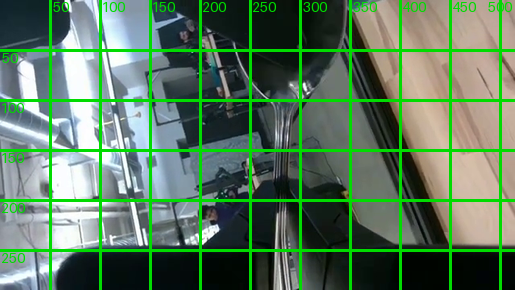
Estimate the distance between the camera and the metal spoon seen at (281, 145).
Roughly 0.3ft

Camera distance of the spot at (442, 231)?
Roughly 1.0ft

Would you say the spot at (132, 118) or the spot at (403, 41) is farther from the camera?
The spot at (132, 118)

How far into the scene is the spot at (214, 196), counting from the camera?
Roughly 12.1ft

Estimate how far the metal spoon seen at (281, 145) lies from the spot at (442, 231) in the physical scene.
Roughly 1.1ft

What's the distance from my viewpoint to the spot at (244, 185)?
Roughly 11.7ft

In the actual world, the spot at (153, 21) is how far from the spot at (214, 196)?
Roughly 9.5ft

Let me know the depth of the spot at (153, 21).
Roughly 13.3ft

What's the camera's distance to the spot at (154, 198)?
Roughly 12.3ft

